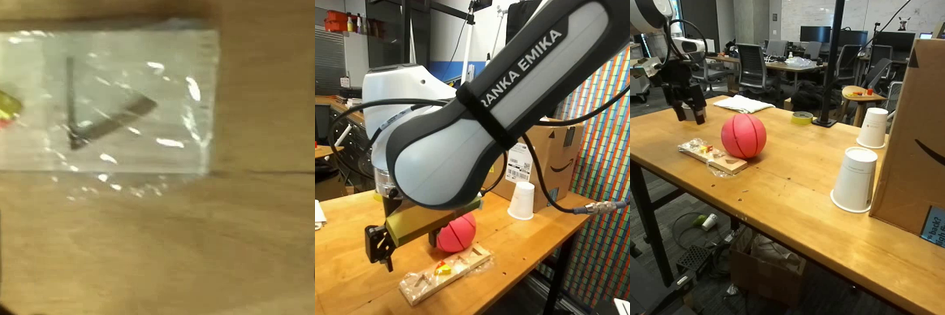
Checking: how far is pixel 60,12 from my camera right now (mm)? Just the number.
211
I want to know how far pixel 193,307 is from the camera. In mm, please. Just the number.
268
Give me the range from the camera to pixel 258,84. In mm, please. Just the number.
225
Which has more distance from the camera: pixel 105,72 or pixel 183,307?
pixel 183,307
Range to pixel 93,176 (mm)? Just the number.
239
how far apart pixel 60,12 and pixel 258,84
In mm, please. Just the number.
76
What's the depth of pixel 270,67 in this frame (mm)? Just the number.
223
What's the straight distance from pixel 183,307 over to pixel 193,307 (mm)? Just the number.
4
